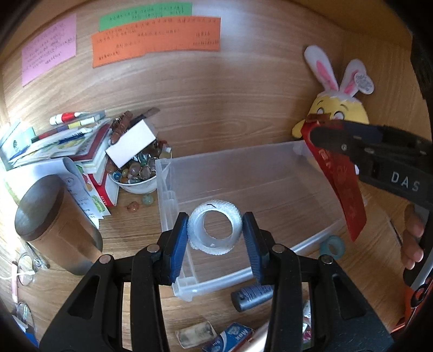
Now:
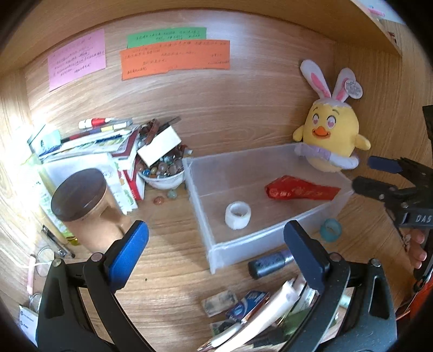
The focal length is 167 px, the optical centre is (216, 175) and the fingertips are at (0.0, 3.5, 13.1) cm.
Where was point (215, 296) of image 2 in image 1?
[191, 328]
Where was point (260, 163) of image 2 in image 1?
[251, 164]
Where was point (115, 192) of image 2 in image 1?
[82, 199]
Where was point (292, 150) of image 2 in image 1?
[290, 149]
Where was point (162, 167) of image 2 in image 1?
[133, 169]
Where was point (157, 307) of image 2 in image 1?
[128, 332]
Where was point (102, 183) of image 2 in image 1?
[57, 195]
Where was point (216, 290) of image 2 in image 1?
[193, 320]
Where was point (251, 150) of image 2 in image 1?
[240, 150]
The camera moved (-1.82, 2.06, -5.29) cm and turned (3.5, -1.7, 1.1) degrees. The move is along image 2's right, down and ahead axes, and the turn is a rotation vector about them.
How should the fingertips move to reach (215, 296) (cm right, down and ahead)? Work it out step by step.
Match in image 1: (191, 328)
Lens distortion: too large to triangulate
Depth by eye ≈ 15.7 cm
Right of the camera ≈ -0.1 cm
Down from the camera ≈ 14.2 cm
From the fingertips = (right, down, depth) − fingertips = (-0.1, 14.2, 15.7) − (0.0, 3.5, 13.1) = (-0.1, 10.7, 2.6) cm
Between the fingers? no
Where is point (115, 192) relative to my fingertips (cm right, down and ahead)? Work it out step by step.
Match in image 1: (82, 199)
Lens distortion: too large to triangulate
Depth by eye ≈ 22.8 cm
Right of the camera ≈ -15.9 cm
Down from the camera ≈ 2.7 cm
From the fingertips = (right, down, depth) − fingertips = (-15.9, 2.7, 22.8) − (0.0, 3.5, 13.1) = (-15.9, -0.8, 9.7) cm
Between the fingers? no
